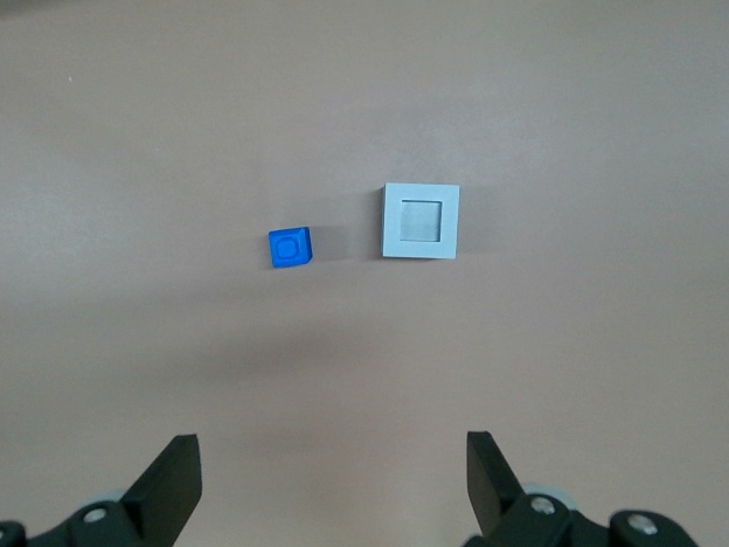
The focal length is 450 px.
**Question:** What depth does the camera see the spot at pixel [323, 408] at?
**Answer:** approx. 66 cm

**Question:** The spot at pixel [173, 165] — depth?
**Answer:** approx. 62 cm

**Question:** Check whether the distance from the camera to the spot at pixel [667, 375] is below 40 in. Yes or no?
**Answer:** yes

